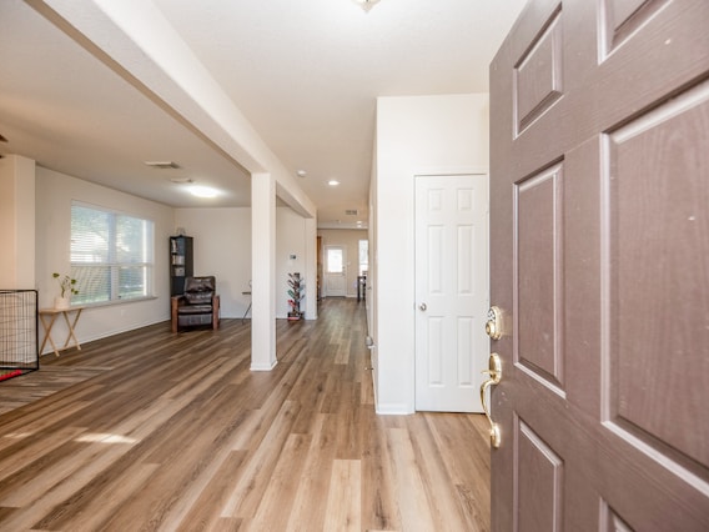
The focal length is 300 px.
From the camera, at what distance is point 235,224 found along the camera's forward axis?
7.07 meters

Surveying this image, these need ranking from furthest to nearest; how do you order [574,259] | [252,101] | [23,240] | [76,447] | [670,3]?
[23,240] → [252,101] → [76,447] → [574,259] → [670,3]

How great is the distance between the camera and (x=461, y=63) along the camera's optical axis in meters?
2.13

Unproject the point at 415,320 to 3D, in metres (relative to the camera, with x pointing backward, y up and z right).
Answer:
(-2.57, -0.46, 0.51)

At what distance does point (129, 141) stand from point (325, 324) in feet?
14.8

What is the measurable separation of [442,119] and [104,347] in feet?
18.2

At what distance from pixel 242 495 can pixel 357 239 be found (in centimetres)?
983

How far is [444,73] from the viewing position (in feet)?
7.35

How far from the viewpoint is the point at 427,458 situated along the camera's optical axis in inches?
76.5

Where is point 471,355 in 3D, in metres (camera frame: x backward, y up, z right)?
(-2.55, -0.75, 0.97)

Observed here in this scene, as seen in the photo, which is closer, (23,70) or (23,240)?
(23,70)

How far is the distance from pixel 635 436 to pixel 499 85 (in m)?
0.96

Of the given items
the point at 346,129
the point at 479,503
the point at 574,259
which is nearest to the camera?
the point at 574,259

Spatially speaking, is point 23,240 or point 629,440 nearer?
point 629,440

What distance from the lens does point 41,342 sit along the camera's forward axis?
13.8 ft

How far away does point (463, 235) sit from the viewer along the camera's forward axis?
2534 mm

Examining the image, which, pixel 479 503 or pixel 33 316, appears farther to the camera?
pixel 33 316

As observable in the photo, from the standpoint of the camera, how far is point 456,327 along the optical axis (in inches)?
100

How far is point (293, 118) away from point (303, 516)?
9.93ft

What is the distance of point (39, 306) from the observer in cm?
418

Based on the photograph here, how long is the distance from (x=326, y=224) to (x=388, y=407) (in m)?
7.96

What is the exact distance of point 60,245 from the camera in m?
4.51

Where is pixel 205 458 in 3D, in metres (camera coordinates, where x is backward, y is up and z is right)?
(-1.91, -1.22, -0.95)
